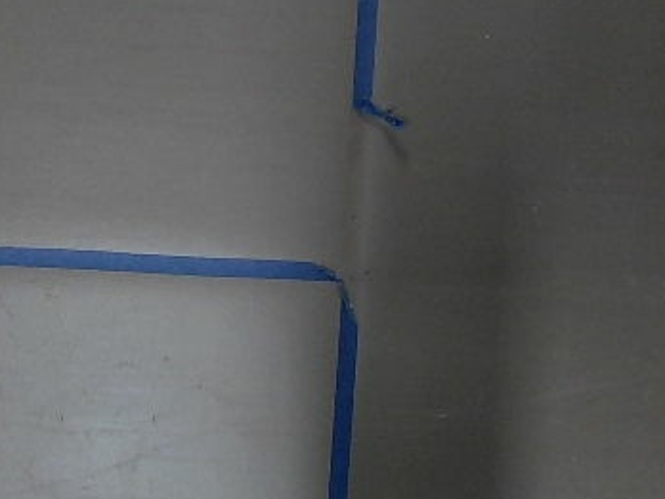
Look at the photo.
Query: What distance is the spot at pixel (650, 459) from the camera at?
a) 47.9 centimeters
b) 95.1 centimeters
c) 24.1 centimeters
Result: a
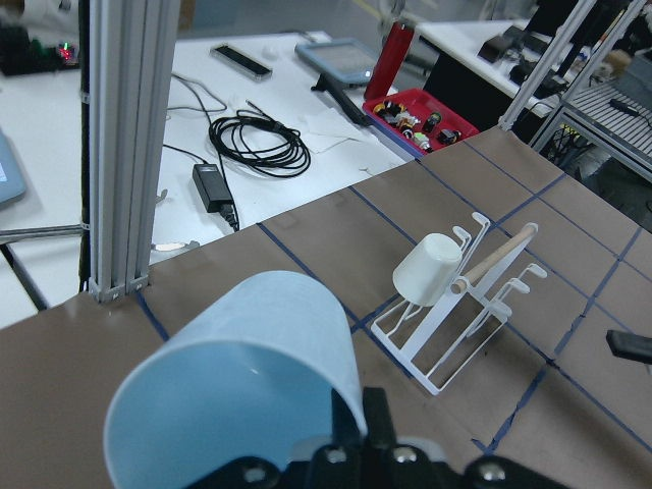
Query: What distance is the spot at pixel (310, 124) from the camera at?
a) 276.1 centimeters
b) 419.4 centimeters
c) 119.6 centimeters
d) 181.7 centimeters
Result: c
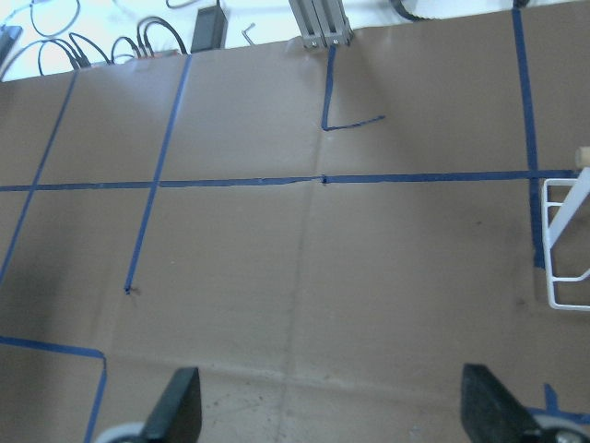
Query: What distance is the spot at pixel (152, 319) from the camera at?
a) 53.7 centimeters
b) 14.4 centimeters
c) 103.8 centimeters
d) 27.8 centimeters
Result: a
